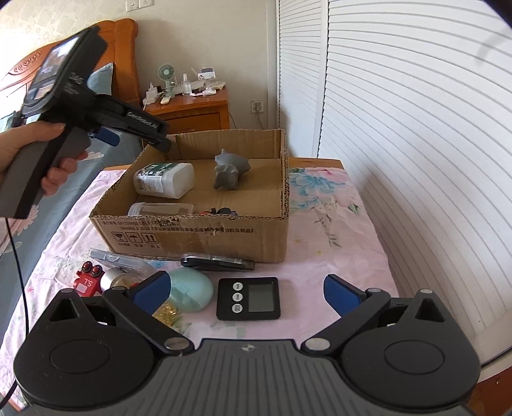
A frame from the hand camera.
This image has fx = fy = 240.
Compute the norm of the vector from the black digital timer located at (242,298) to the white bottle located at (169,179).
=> 19.6 cm
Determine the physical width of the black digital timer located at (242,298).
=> 6.7 cm
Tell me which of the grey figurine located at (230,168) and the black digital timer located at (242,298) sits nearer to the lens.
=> the black digital timer
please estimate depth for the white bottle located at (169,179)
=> 33.1 cm
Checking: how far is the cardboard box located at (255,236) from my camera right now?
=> 25.3 cm
